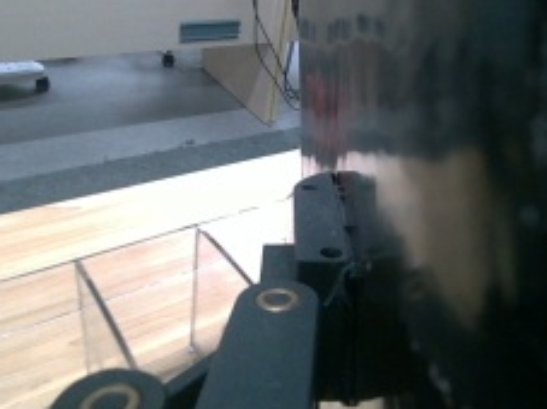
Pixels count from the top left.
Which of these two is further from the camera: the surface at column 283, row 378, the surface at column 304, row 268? surface at column 304, row 268
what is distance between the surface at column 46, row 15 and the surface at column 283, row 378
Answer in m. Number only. 1.57
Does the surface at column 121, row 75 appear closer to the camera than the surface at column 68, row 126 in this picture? no
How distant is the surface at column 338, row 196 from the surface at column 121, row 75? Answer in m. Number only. 2.21
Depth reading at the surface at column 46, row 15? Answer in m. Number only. 1.41
